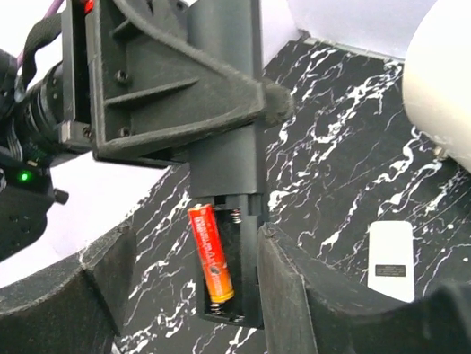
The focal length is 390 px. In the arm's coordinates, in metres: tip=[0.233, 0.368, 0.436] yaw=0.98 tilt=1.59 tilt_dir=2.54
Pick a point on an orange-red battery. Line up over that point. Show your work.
Orange-red battery: at (201, 212)
Spot straight below the gripper: (219, 258)
Error right in the picture ≈ -0.002 m
Error up in the picture ≈ 0.016 m
Picture right, in the arm's axes = (cos(yaw), sin(yaw)) = (cos(0.98), sin(0.98)) = (0.557, 0.830)
Picture up, in the arm's axes = (-sin(yaw), cos(yaw)) = (-0.830, 0.557)
Move = error right × picture right + error up × picture up = -0.002 × (0.557, 0.830) + 0.016 × (-0.830, 0.557) = (-0.014, 0.007) m
New position = tip + move = (0.233, 0.368) + (-0.014, 0.007) = (0.219, 0.375) m
Length of the move = √((-0.014)² + 0.007²) = 0.016 m
Already lined up (within 0.02 m)? 0.016 < 0.02, so yes
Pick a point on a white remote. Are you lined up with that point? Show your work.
White remote: at (391, 237)
Spot straight below the gripper: (219, 258)
Error right in the picture ≈ 0.083 m
Error up in the picture ≈ 0.200 m
Picture right, in the arm's axes = (cos(yaw), sin(yaw)) = (cos(0.98), sin(0.98)) = (0.557, 0.830)
Picture up, in the arm's axes = (-sin(yaw), cos(yaw)) = (-0.830, 0.557)
Move = error right × picture right + error up × picture up = 0.083 × (0.557, 0.830) + 0.200 × (-0.830, 0.557) = (-0.120, 0.180) m
New position = tip + move = (0.233, 0.368) + (-0.120, 0.180) = (0.113, 0.548) m
Length of the move = √((-0.120)² + 0.180²) = 0.216 m
Lined up (within 0.02 m)? 0.216 ≥ 0.02, so no
